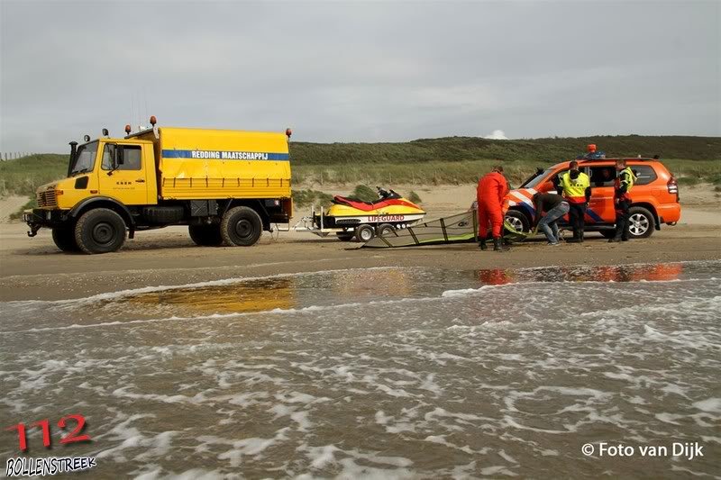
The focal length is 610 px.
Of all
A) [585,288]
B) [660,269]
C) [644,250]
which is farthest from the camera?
[644,250]

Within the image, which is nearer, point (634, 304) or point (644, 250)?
point (634, 304)

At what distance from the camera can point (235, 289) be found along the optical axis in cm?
784

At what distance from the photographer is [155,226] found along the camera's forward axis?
45.9 feet

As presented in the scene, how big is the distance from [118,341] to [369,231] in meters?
10.5

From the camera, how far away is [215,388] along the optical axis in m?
3.79

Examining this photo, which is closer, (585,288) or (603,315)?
(603,315)

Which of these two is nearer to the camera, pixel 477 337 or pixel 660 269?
pixel 477 337

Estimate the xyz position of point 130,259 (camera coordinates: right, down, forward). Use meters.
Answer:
(-4.48, 0.39, 11.82)

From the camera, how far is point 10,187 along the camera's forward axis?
2602cm

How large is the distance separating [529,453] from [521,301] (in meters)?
3.93

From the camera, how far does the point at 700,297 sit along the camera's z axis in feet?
22.0

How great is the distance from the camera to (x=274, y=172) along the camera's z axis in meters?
15.1

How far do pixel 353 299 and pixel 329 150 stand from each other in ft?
233

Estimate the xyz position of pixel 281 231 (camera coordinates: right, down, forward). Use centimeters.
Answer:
(-247, -25, 1902)

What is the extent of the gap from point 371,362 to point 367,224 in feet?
35.7

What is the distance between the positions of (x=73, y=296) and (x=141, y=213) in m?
6.68

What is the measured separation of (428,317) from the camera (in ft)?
19.2

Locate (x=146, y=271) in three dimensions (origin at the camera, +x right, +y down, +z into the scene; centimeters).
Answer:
(-347, 51, 984)

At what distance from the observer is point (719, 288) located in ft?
23.9

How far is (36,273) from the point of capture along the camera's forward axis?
390 inches

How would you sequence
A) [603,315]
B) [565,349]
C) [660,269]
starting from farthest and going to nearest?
[660,269] > [603,315] > [565,349]

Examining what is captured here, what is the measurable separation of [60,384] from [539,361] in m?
3.22
